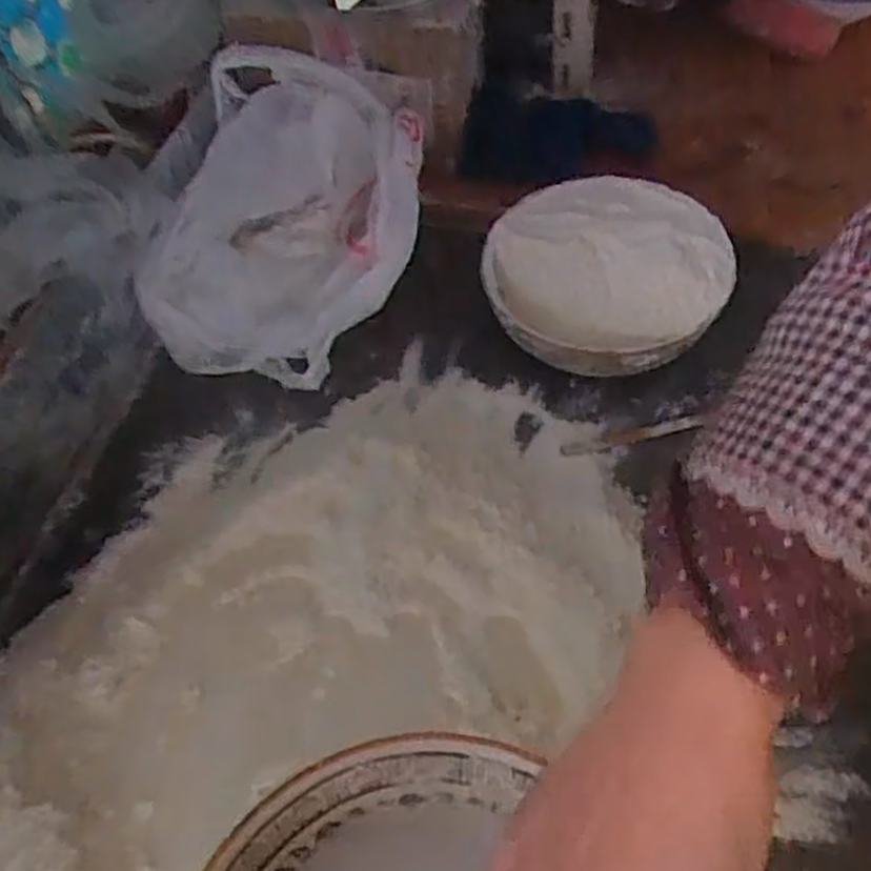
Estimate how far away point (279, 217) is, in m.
0.586
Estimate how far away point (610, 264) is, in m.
0.594
